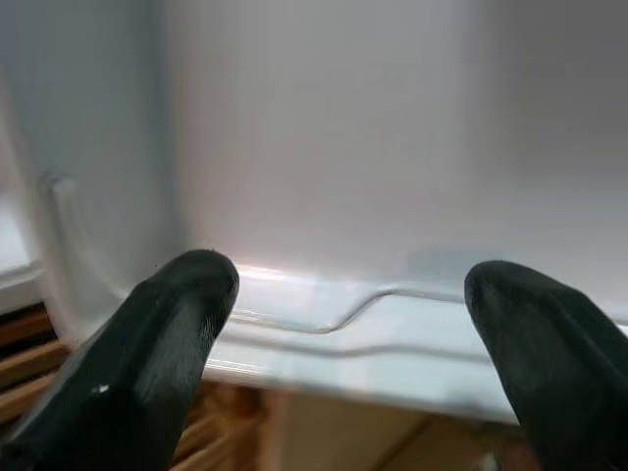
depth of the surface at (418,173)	0.180 m.
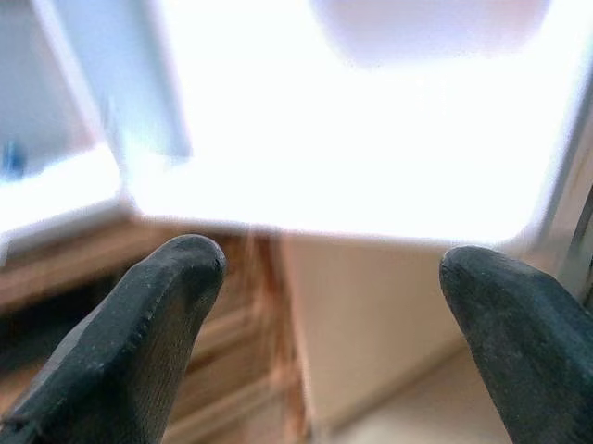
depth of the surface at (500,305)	0.076 m.
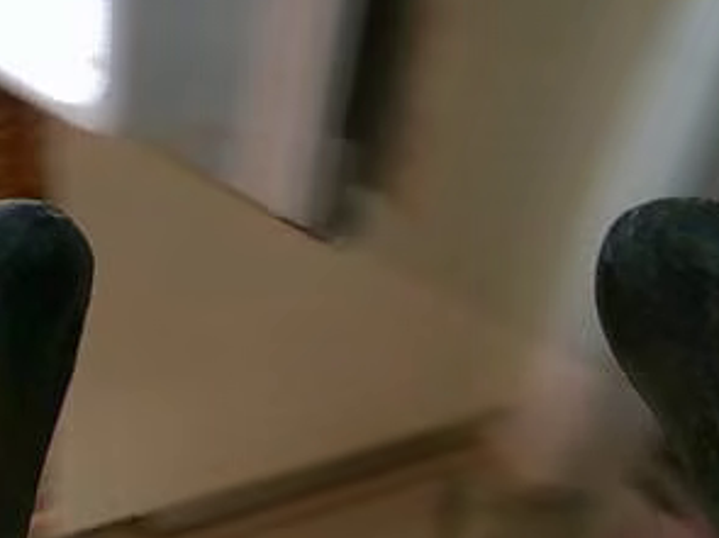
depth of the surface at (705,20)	0.906 m.
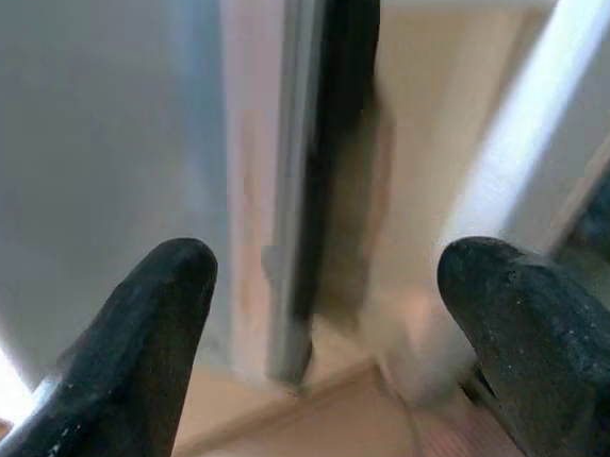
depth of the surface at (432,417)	0.847 m.
